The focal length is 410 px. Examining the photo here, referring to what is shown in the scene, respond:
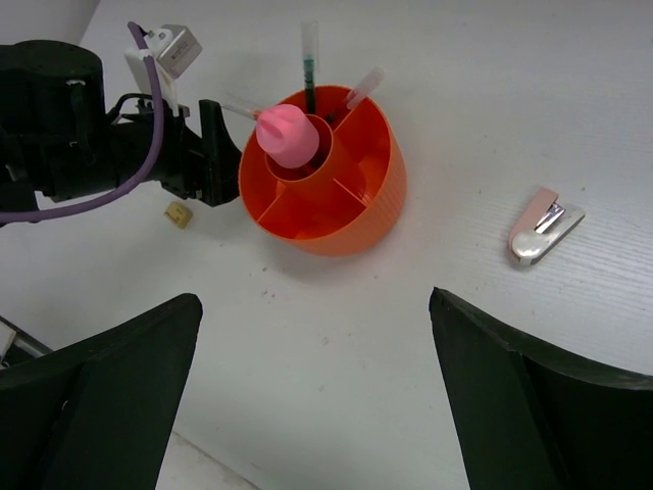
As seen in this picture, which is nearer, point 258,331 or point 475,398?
point 475,398

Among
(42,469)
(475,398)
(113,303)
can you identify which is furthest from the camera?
(113,303)

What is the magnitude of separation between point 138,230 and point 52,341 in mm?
200

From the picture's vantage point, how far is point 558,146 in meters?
0.370

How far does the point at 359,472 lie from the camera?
0.367 metres

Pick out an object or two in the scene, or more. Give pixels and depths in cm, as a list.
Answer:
- small yellow eraser [180,212]: 50.7 cm
- round orange organiser [338,194]: 35.9 cm
- pink tube [286,135]: 29.3 cm

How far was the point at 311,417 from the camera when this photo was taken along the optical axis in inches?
15.59

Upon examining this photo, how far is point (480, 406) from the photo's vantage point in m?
0.102

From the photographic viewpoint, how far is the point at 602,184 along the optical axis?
0.349 meters

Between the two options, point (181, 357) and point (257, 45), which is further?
point (257, 45)

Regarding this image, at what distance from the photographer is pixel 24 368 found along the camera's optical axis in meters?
0.081

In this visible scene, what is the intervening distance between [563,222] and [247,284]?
0.320 meters

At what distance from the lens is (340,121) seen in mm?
375

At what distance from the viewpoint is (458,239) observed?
0.384 meters

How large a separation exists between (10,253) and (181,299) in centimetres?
67.9

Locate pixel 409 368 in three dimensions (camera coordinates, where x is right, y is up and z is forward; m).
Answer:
(0.075, -0.111, 0.373)

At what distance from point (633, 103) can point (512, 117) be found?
3.87 inches

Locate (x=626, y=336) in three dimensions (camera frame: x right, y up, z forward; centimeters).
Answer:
(23.8, -7.1, 31.8)
